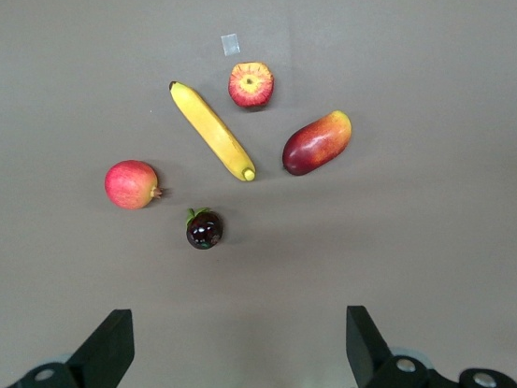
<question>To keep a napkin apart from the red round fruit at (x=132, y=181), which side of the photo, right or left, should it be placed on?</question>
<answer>right</answer>
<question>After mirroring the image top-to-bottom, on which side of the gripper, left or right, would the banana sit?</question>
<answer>left</answer>
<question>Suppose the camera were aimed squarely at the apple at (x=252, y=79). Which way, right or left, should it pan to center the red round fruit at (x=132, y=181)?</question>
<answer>left</answer>
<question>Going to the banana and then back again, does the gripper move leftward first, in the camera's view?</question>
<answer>yes</answer>
